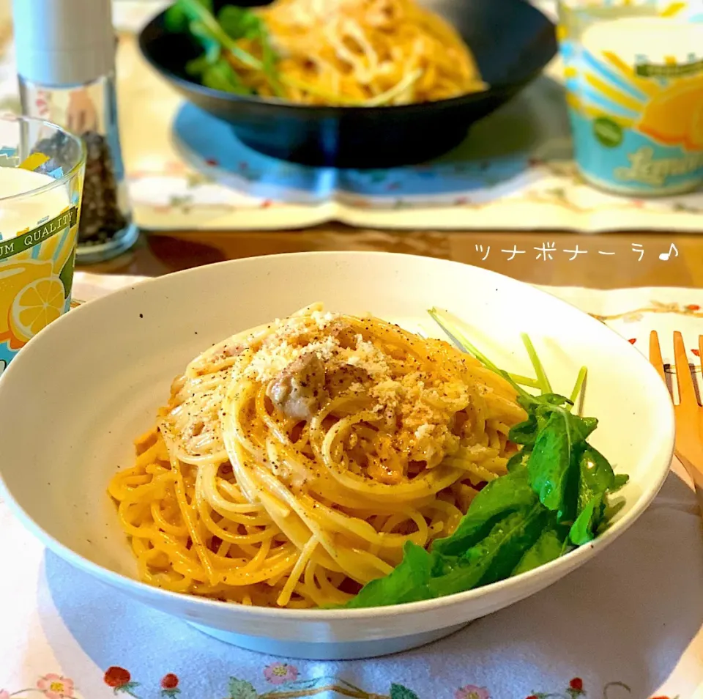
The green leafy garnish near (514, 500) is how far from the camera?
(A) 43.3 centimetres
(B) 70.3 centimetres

(A) 43.3 centimetres

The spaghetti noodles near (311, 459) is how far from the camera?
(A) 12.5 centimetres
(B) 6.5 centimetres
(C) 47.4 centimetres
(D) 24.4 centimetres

(C) 47.4 centimetres

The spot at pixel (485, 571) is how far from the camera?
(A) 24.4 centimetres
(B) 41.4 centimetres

(B) 41.4 centimetres

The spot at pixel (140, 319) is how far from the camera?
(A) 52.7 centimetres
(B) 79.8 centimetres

(A) 52.7 centimetres

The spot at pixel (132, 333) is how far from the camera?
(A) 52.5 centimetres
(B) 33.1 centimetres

(A) 52.5 centimetres

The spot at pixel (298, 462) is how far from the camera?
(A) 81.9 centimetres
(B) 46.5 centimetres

(B) 46.5 centimetres

